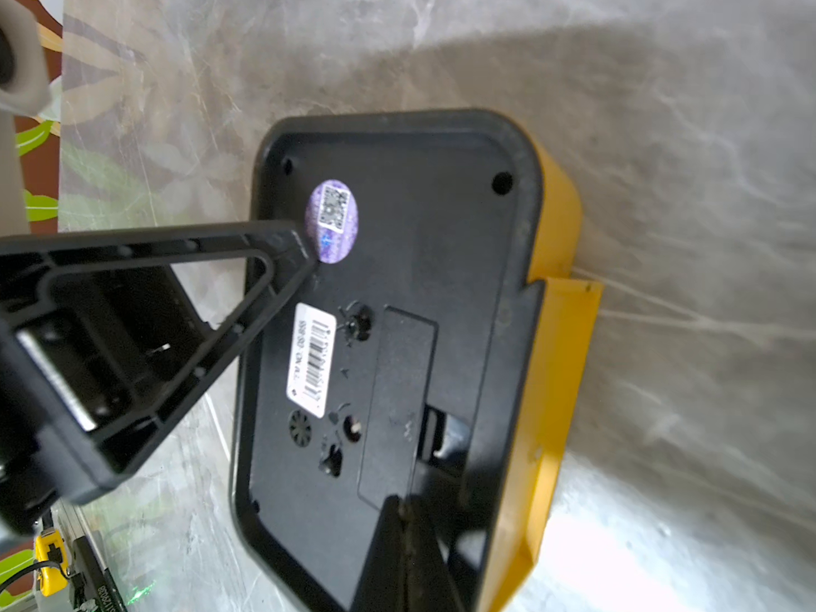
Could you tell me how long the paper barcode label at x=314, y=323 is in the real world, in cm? My estimate is 3.2 cm.
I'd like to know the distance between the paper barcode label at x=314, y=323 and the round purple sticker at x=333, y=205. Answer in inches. Approximately 1.4 in.
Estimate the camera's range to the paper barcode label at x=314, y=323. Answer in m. I'd estimate 0.120 m.
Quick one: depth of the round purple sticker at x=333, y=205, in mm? It's about 113 mm away.
